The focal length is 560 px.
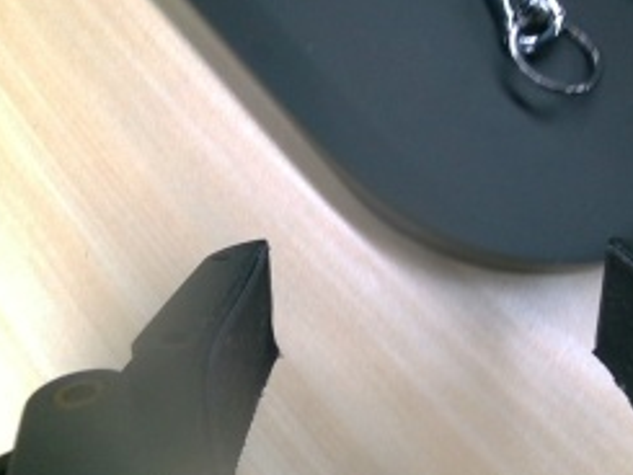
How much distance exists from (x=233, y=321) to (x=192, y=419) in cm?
1.6

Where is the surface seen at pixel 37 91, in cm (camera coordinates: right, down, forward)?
(-8.8, -4.7, 19.2)

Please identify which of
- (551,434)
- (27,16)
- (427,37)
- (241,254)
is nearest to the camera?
(241,254)

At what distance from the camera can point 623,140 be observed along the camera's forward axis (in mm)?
158

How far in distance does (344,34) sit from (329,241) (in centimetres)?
6.6

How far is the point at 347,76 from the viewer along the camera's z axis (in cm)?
17.6

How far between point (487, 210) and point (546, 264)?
24 mm

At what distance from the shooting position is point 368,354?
16.0 cm

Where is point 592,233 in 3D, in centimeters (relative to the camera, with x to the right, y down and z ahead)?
(8.0, -0.1, 15.5)

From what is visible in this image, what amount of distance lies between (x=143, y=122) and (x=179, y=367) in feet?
0.430

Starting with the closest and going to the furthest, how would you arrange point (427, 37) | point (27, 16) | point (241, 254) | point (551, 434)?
point (241, 254) → point (551, 434) → point (427, 37) → point (27, 16)

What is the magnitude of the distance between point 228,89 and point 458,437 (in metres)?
0.126

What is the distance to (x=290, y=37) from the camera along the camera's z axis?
18.1 centimetres

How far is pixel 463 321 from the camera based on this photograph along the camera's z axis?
15.7 centimetres

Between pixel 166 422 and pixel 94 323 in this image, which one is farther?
pixel 94 323

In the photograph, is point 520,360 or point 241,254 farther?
point 520,360

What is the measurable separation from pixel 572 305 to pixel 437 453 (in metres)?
0.056

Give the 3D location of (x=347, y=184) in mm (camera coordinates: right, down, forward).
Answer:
(10, -16, 169)

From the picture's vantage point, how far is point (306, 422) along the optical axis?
16.0 centimetres

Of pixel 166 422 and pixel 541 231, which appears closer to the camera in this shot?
pixel 166 422

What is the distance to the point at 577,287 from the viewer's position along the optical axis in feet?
0.502

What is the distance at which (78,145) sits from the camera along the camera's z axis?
18.6cm

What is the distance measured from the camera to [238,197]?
0.175 meters
